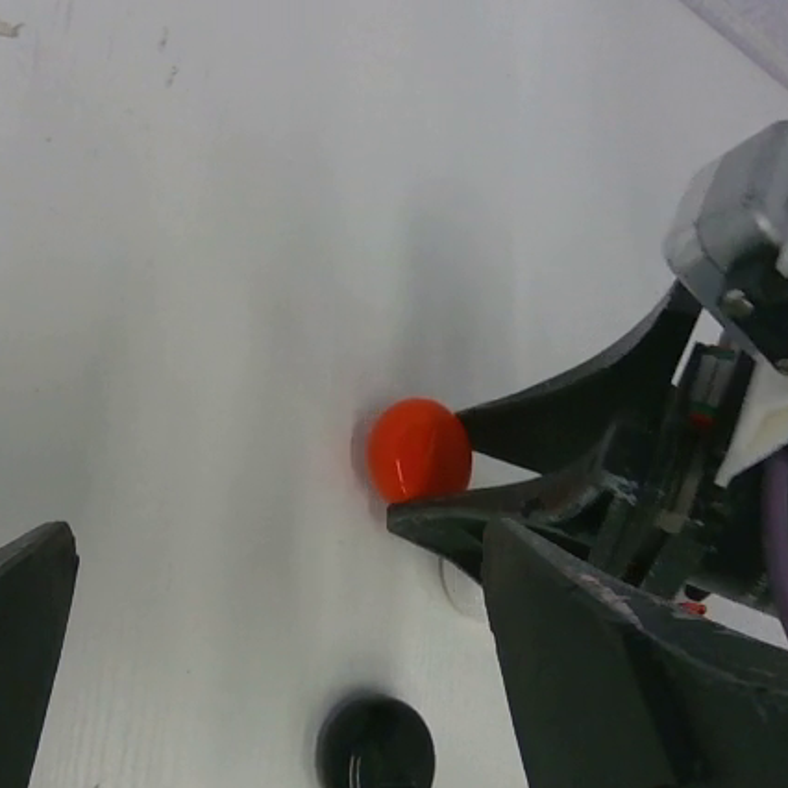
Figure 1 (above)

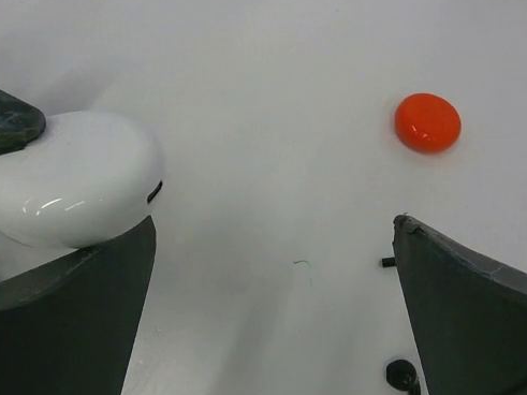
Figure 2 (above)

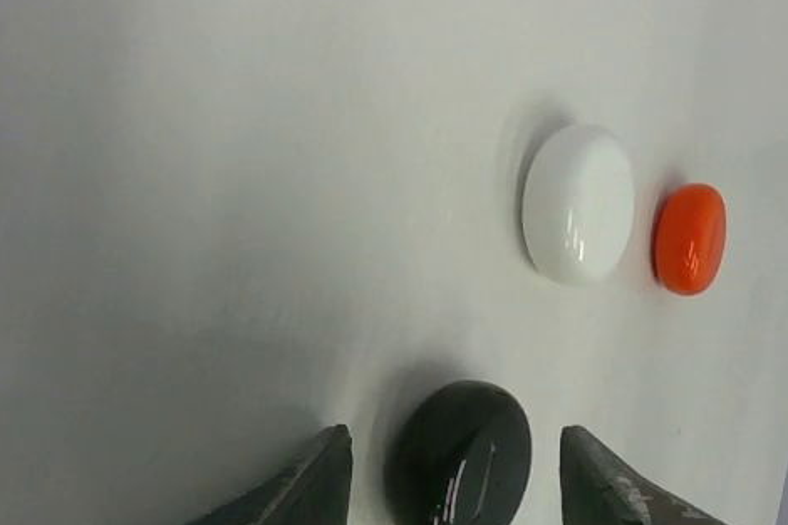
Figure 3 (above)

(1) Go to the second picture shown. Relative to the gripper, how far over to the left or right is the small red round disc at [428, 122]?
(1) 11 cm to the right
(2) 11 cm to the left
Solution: 1
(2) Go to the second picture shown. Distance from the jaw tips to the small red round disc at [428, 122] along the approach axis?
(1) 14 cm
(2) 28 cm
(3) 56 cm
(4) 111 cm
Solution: 1
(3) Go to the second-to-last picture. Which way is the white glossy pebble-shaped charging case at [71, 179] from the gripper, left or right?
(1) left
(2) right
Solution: 1
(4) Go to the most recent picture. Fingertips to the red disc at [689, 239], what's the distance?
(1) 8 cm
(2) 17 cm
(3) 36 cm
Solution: 2
